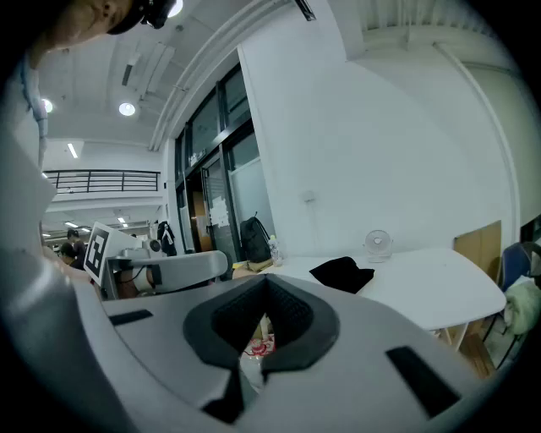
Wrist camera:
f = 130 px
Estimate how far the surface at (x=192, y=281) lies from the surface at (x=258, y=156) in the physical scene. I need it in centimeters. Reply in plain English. Estimated: 190 cm.
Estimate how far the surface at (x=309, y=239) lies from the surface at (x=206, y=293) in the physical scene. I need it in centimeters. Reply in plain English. Estimated: 105 cm.
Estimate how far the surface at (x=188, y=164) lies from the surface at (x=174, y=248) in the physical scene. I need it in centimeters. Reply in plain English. Estimated: 241 cm.
